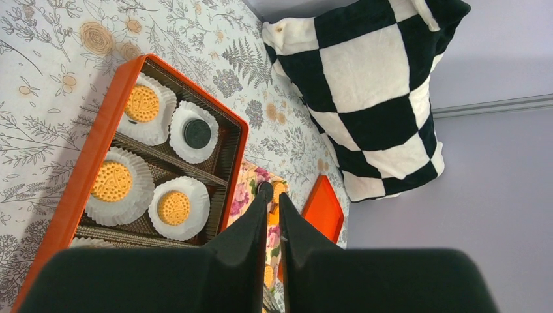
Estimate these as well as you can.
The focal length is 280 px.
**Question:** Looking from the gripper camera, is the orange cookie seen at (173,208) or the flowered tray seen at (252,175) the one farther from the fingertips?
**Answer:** flowered tray

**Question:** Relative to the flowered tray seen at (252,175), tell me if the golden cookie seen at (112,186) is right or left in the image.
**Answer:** left

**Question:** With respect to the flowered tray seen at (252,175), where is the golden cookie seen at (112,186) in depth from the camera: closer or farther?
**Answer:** closer

